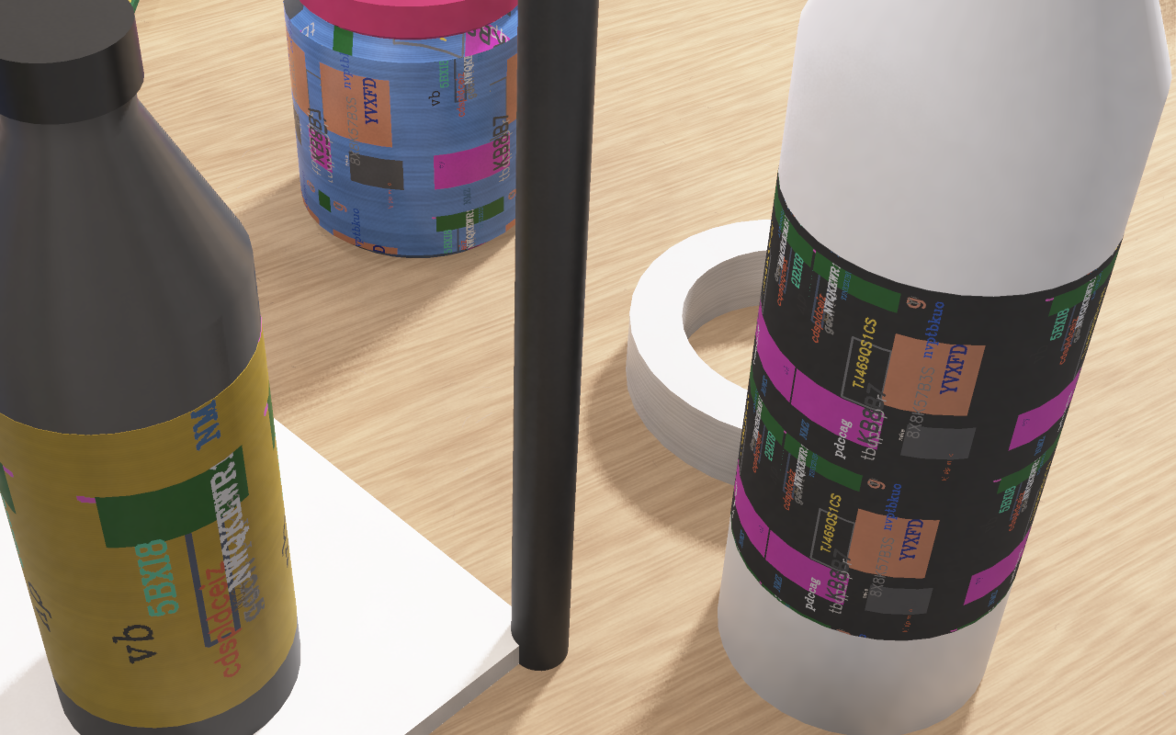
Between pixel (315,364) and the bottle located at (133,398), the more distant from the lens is pixel (315,364).
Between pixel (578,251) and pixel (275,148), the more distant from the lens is pixel (275,148).
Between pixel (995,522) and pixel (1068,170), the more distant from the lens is pixel (995,522).
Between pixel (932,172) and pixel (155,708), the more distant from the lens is pixel (155,708).
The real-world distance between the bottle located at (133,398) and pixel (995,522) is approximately 197 millimetres.
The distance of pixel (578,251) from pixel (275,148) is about 302 millimetres.
